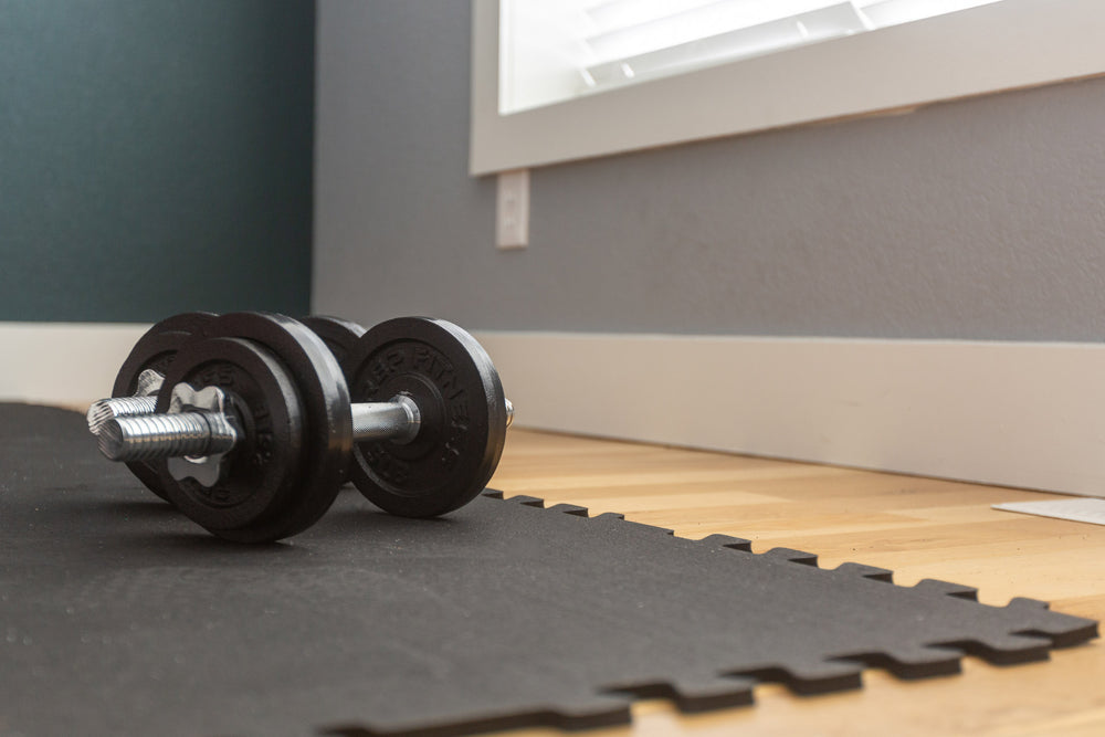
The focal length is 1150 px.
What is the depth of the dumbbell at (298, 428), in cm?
85.4
